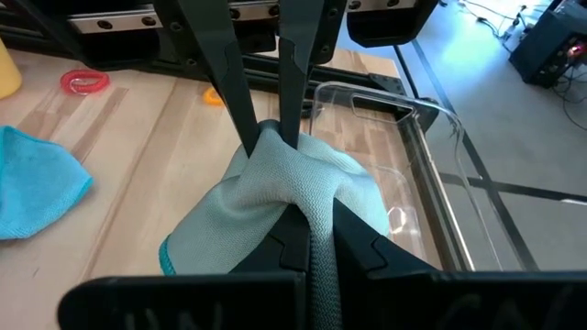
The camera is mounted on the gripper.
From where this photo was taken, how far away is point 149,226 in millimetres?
290 mm.
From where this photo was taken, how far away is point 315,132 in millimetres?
427 mm.
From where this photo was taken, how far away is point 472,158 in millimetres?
1842 mm.
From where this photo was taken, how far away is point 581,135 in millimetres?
2278 mm.
